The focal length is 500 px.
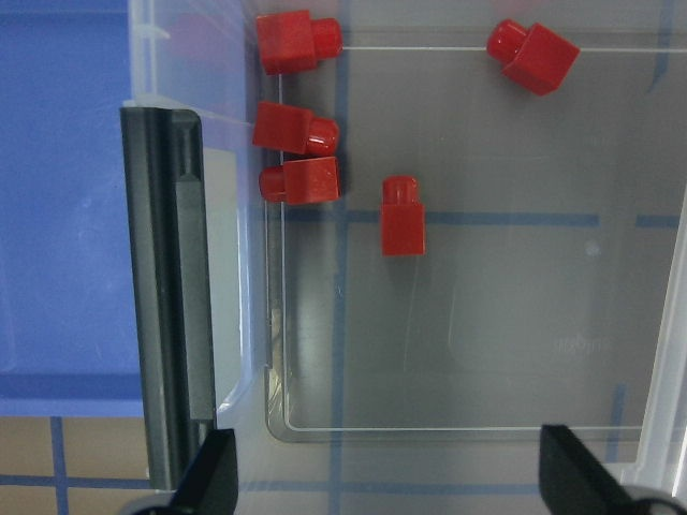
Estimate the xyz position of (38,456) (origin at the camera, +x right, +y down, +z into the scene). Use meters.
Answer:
(-0.267, 0.171, 0.429)

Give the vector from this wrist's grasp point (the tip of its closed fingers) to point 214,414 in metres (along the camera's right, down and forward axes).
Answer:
(-0.077, 0.018, 0.082)

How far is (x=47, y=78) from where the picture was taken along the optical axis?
1.234 ft

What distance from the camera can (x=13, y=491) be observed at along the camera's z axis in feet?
1.426

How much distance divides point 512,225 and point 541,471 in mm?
276

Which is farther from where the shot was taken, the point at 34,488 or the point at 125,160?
the point at 34,488

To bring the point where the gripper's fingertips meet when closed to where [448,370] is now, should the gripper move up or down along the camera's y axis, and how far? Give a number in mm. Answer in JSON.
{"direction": "down", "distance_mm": 35}

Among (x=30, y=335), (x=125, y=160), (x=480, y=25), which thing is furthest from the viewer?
(x=30, y=335)

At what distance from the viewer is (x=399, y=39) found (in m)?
0.370

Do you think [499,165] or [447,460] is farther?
[447,460]

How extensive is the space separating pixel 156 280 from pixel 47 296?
0.792 feet

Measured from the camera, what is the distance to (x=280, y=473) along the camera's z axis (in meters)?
0.430

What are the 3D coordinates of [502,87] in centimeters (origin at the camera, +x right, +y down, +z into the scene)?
(11.8, -13.0, 37.6)

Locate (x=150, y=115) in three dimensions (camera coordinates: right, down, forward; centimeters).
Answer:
(-8.3, -6.1, 21.1)

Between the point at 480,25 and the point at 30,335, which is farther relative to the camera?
the point at 30,335

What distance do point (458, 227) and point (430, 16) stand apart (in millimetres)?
159

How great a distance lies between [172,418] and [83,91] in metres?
0.275

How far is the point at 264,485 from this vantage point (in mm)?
432

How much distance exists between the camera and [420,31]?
1.212 feet

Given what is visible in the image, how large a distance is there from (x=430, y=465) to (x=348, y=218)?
225 millimetres

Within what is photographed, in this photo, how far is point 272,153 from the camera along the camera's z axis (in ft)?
1.197

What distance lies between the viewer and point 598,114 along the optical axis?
380 millimetres

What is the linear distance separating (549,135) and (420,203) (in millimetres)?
120

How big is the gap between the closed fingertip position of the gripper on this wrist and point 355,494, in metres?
0.310

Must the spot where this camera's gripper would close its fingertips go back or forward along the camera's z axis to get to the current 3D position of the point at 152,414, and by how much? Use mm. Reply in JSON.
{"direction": "forward", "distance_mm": 72}

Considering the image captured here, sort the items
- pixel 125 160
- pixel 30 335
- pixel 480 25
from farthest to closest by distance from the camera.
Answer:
pixel 30 335
pixel 480 25
pixel 125 160

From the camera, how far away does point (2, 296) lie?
1.321 feet
